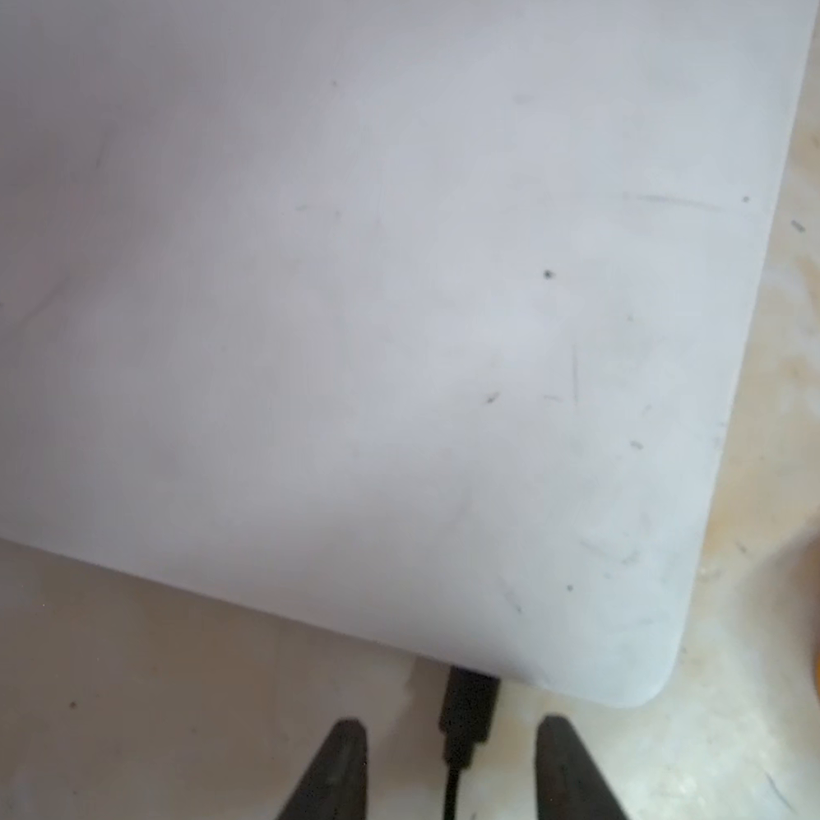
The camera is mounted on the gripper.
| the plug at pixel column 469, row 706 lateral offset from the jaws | right: 0.5 centimetres |
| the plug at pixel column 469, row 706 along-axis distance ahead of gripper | 0.9 centimetres |
